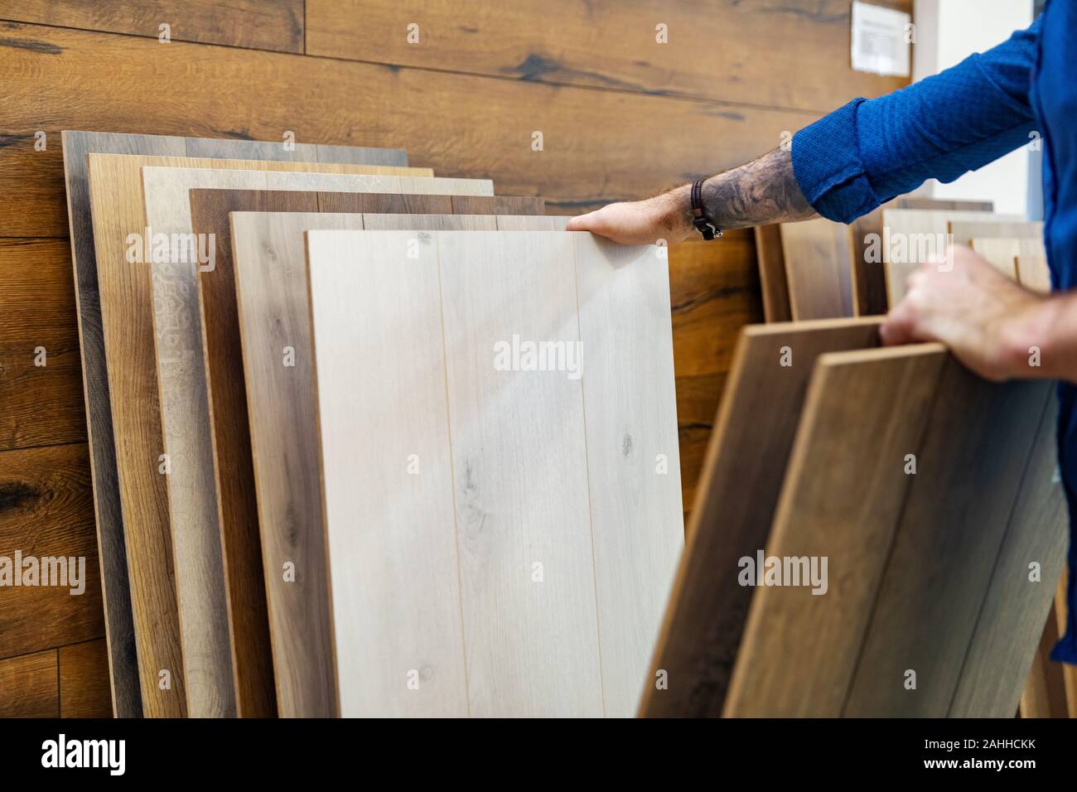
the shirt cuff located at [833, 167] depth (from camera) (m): 1.52
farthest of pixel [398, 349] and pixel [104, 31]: pixel [104, 31]
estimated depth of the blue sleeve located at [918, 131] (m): 1.46
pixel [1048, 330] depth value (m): 1.03
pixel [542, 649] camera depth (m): 1.47
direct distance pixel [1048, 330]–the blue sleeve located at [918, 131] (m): 0.50
